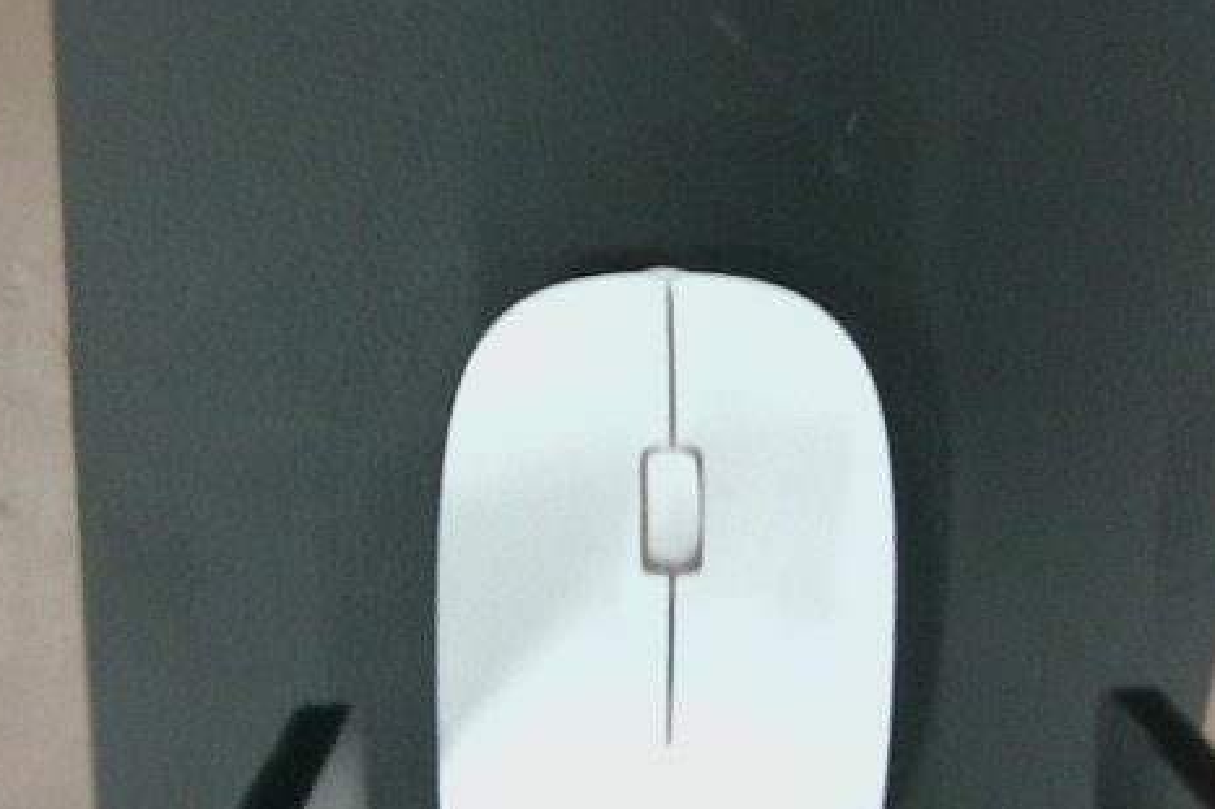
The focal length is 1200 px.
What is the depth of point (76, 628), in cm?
16.8
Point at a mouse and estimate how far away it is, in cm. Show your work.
Position in the image: (664, 521)
Endpoints: (438, 589), (893, 589)
Size in pixels = 893 - 438 = 455 px
Actual size ≈ 5.6 cm
Distance from the camera = focal length * actual size / size in pixels = 1200 * 5.6 / 455 = 14.8 cm
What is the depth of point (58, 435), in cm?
16.1
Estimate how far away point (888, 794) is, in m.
0.182
